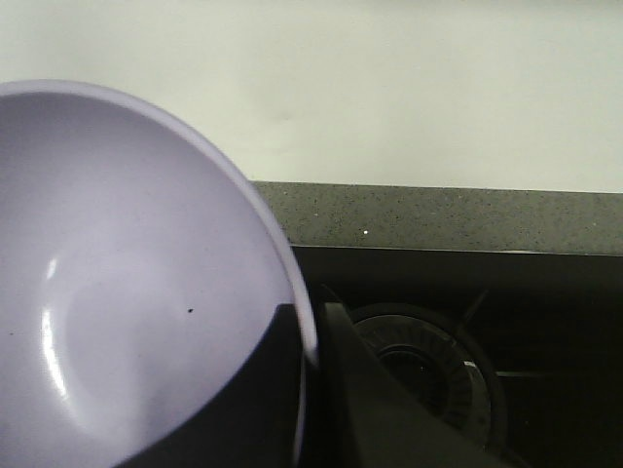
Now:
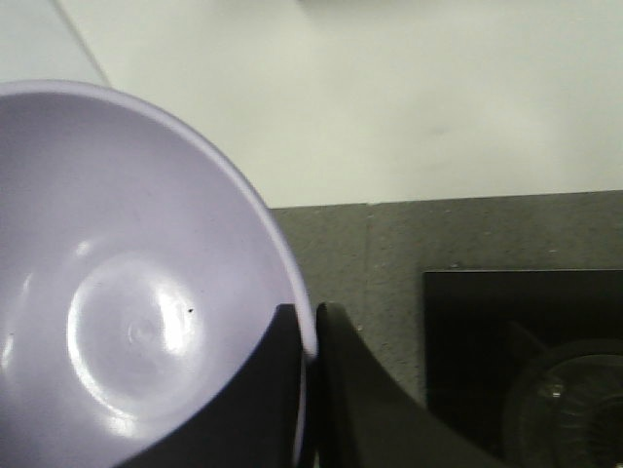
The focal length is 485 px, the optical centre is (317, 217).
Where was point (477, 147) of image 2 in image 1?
[313, 136]
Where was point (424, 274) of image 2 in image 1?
hidden
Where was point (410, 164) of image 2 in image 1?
[254, 144]
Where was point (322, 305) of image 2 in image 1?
on the gripper
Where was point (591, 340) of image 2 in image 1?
[385, 304]
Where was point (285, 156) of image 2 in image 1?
hidden
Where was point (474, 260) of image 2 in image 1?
[302, 237]
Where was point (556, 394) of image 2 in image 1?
hidden
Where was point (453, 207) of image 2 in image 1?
[289, 189]
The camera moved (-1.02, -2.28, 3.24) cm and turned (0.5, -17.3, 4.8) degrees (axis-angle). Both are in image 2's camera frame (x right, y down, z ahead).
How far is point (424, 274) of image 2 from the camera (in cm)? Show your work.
In image 1: hidden, so can't triangulate
Estimated depth ≈ 50.6 cm
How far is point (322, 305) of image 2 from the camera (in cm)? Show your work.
In image 1: it moves with the camera, so can't triangulate
Estimated depth ≈ 11.6 cm
